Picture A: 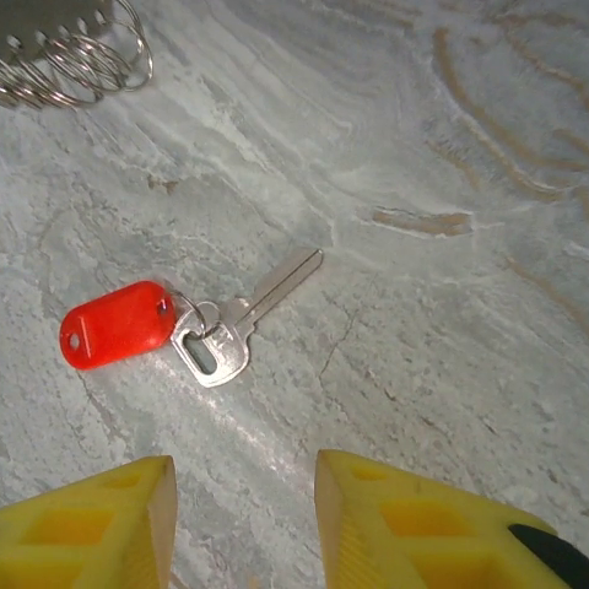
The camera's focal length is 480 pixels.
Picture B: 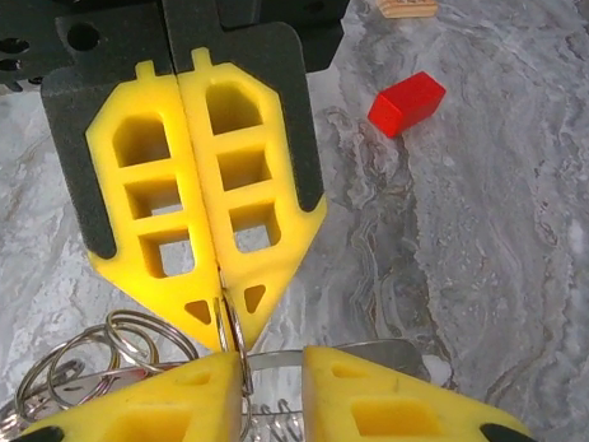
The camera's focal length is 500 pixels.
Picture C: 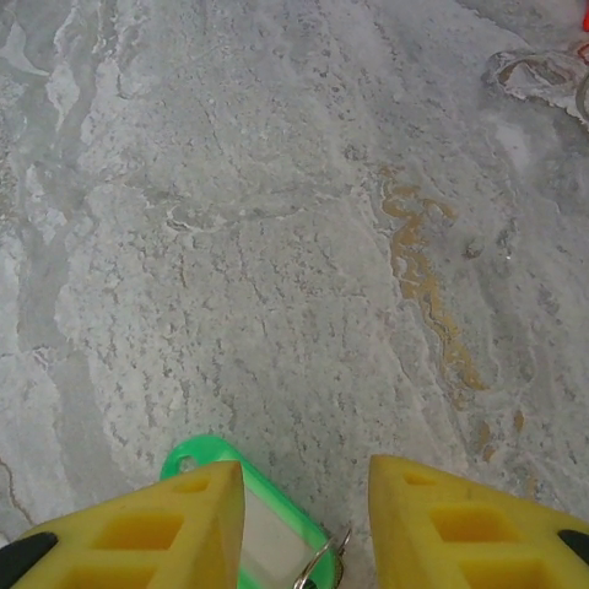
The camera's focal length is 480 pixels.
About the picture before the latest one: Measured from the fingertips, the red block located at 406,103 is 347 mm away.
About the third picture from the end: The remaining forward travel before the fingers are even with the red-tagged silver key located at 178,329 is 62 mm.
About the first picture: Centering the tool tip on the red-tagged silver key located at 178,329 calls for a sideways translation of 20 mm left.
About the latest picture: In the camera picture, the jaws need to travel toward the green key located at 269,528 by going down.
